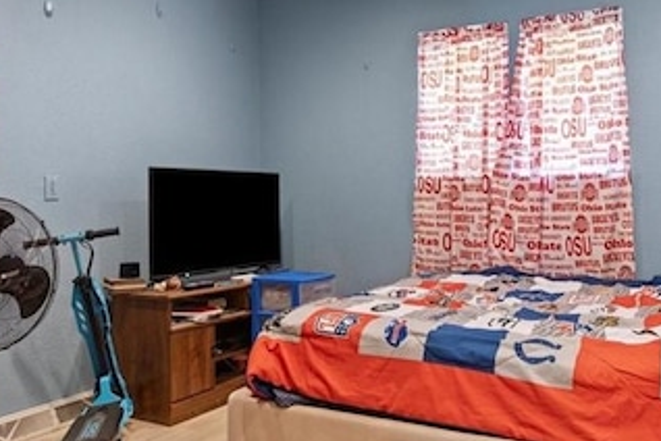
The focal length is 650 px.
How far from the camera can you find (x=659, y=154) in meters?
3.45

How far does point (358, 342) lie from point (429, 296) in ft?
2.12

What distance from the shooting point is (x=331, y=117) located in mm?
4638

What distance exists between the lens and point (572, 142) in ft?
11.9

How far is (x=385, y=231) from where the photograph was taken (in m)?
4.43

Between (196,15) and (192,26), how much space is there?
0.08 meters

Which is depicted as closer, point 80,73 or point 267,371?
point 267,371

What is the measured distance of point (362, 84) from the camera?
4.48 metres

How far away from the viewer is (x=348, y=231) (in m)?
4.59

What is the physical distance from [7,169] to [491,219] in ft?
8.52

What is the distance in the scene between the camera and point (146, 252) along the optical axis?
412 centimetres

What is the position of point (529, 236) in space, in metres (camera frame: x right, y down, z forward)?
(1.19, 0.09, 3.78)

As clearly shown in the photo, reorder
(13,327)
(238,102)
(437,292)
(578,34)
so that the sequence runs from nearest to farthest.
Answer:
(13,327), (437,292), (578,34), (238,102)

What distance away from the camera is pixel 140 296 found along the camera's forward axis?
3.60 metres

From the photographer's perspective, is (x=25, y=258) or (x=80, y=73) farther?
(x=80, y=73)

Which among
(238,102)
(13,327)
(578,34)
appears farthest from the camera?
(238,102)

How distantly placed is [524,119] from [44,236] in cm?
263

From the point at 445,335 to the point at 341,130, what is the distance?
2578 mm

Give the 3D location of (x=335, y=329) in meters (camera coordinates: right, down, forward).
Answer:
(0.03, 0.40, 2.44)

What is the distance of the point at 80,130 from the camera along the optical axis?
3.69m

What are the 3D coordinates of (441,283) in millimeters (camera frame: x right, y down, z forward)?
(575, 318, 3291)

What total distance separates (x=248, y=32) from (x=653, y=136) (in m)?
2.93

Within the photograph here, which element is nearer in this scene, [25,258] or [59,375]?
[25,258]
